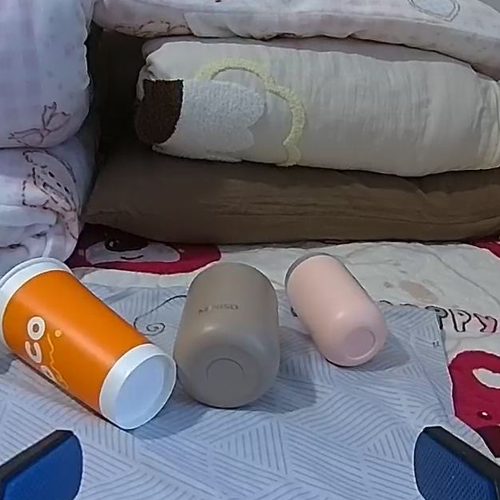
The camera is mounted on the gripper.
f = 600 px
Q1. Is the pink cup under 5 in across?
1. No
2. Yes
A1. 2.

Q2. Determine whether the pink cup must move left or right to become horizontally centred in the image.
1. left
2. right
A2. 1.

